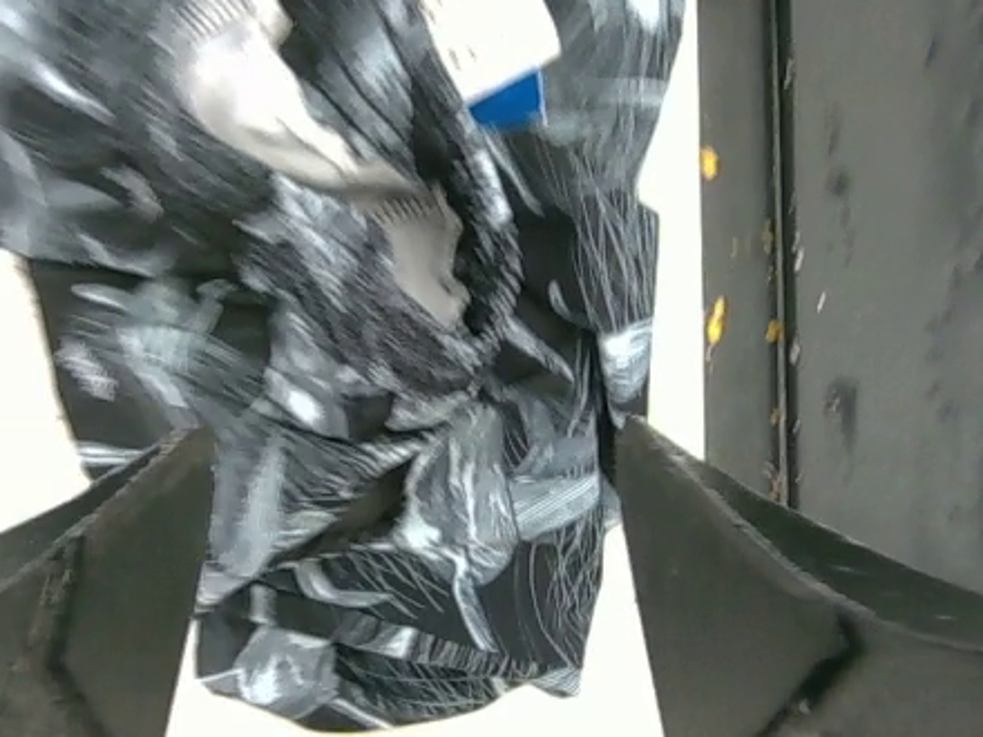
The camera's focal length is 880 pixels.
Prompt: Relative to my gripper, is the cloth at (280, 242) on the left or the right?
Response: Left, as far as I can tell.

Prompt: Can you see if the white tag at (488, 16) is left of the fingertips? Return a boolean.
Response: False

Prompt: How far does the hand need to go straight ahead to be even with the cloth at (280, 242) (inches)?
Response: 4.5 in forward.

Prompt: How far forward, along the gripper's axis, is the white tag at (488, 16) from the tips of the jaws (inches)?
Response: 6.2 in or so.

